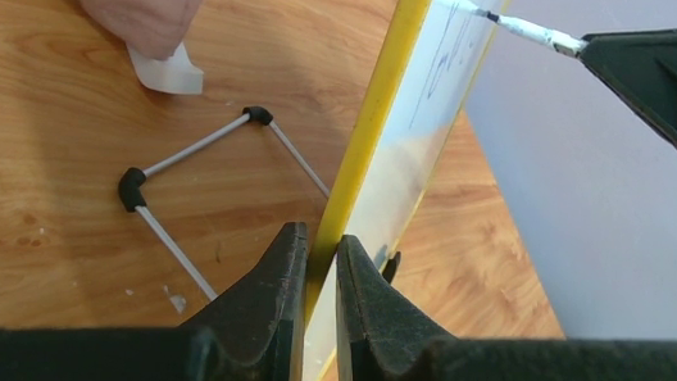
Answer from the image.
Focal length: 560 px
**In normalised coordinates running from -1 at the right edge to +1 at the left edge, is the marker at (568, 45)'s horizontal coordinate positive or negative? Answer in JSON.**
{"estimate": "negative"}

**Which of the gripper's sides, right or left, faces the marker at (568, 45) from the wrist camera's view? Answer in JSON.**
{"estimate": "right"}

